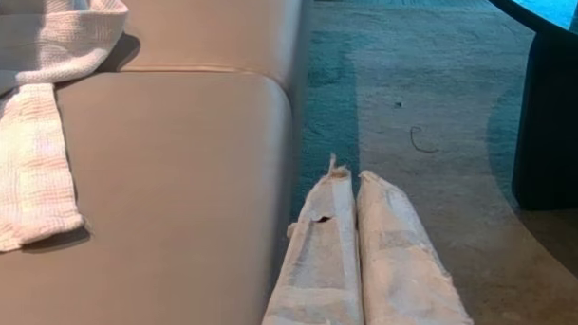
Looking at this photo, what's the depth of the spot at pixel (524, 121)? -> 101.2cm
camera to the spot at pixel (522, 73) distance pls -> 151.3cm
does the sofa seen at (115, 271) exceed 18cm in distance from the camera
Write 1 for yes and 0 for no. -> 1
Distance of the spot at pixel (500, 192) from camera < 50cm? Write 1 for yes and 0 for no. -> 0
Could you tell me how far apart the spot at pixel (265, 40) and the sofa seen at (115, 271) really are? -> 40.2cm
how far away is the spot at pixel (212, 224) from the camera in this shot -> 45.8cm
